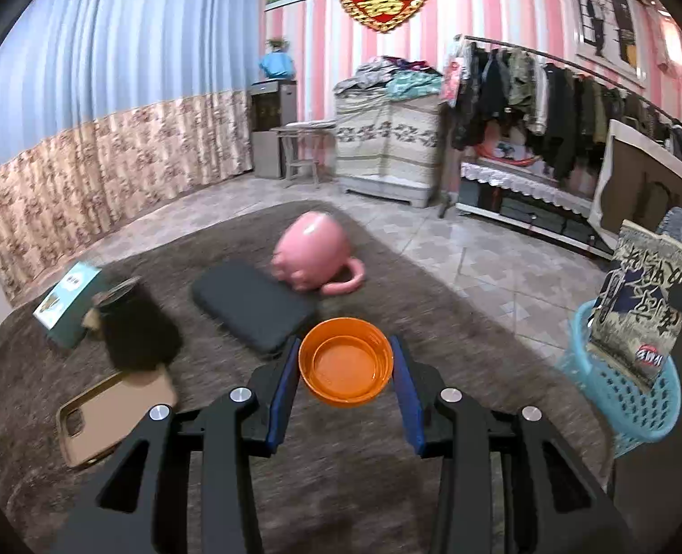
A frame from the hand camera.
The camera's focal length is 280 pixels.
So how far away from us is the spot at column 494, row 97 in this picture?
1236 mm

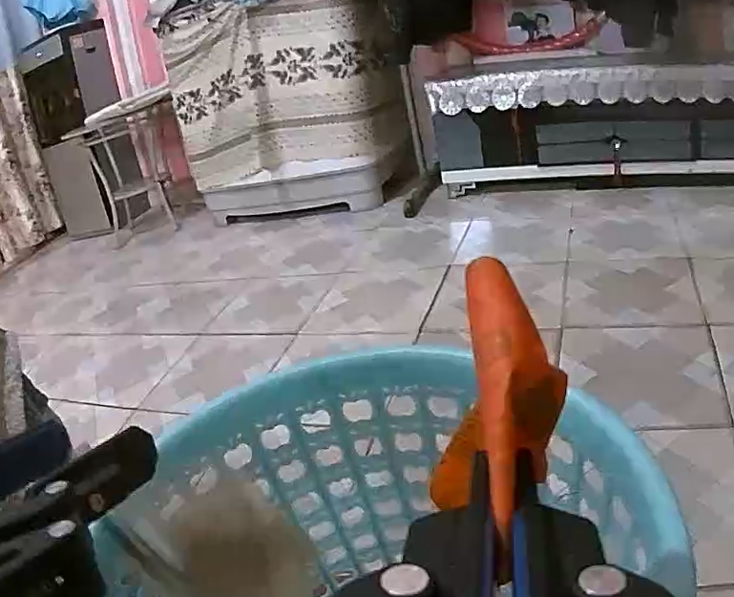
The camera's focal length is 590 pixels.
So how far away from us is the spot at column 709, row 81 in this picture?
1453 mm

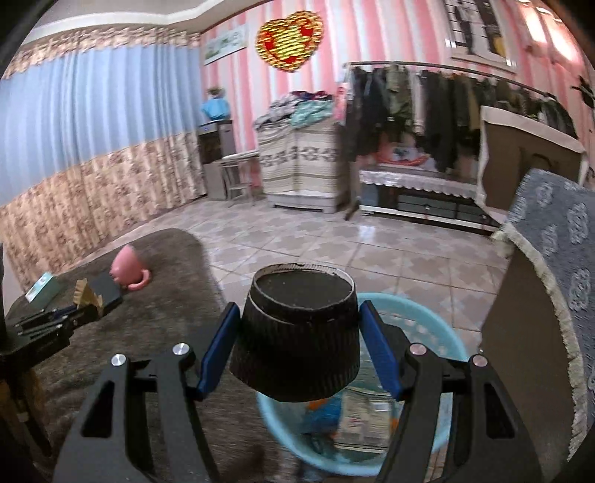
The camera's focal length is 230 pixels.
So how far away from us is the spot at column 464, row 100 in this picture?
1031 mm

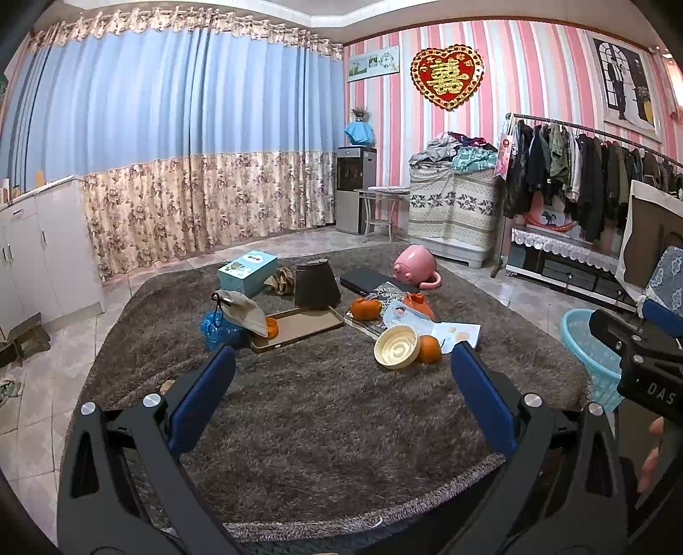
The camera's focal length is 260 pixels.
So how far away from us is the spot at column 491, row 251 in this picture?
2101 mm

